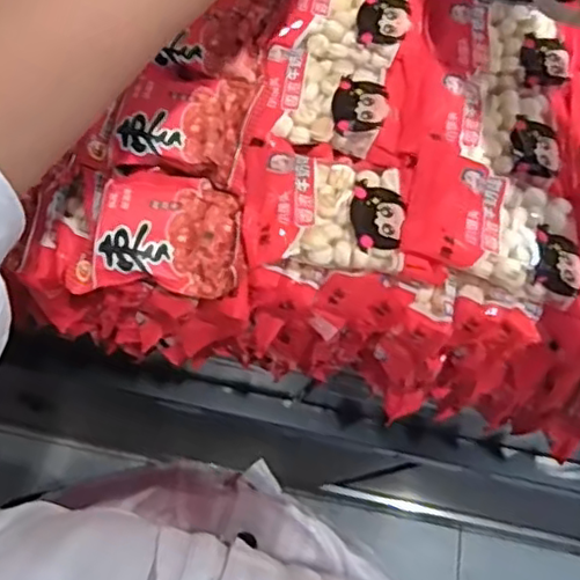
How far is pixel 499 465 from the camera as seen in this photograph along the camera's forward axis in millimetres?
752

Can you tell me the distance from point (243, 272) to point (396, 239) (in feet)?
0.281

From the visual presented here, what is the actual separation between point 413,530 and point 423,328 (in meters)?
1.166

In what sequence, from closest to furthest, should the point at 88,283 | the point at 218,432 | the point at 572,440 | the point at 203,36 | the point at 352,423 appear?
the point at 88,283 < the point at 203,36 < the point at 572,440 < the point at 352,423 < the point at 218,432

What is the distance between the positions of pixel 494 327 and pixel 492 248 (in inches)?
1.72

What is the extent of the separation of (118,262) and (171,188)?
5.4cm

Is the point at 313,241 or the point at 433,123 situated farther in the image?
the point at 433,123

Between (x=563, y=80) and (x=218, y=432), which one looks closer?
(x=563, y=80)

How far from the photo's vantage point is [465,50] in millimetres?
458

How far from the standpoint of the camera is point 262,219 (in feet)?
1.283

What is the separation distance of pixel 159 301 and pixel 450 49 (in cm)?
24.9

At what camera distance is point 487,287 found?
41.6 cm

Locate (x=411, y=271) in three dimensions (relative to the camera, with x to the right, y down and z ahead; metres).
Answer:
(0.066, -0.011, 0.398)

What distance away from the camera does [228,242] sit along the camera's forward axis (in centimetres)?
39.2

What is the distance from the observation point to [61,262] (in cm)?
37.6

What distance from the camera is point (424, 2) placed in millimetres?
464

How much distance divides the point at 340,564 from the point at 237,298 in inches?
6.40

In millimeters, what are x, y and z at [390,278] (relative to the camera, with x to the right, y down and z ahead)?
(56, -7, 407)

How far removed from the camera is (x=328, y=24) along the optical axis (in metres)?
0.455

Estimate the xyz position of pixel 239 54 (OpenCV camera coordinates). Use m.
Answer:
(-0.031, -0.142, 0.420)

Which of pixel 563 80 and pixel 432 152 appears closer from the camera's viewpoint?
pixel 432 152

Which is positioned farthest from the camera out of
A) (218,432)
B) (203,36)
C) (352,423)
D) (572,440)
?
(218,432)

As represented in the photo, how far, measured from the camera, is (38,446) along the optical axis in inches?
52.19
